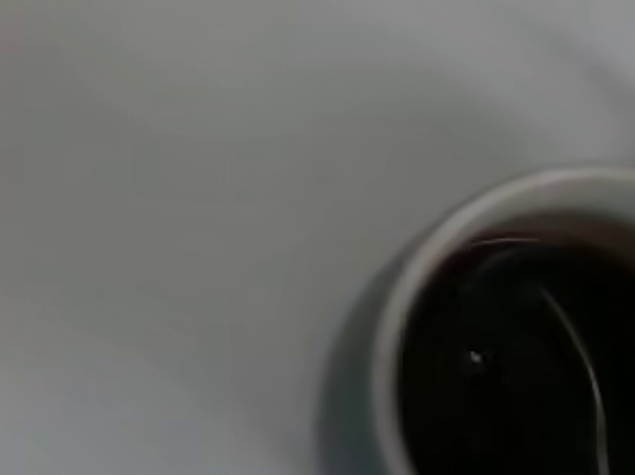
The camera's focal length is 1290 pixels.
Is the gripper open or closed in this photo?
No gripper is visible in this photo, so its state cannot be determined.
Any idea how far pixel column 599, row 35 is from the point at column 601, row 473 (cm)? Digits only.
11.7
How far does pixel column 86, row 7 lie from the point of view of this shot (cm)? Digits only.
32.6
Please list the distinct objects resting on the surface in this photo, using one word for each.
Cup
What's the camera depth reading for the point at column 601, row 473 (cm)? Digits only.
27.8
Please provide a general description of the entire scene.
A round, pale vessel holding a very dark liquid is partly visible at the lower right, cut off by the edges of the photo. A thin, light, curved line and a few bright spots appear within the dark area. The rest of the view is a plain, pale grey surface, and the image is somewhat blurry.
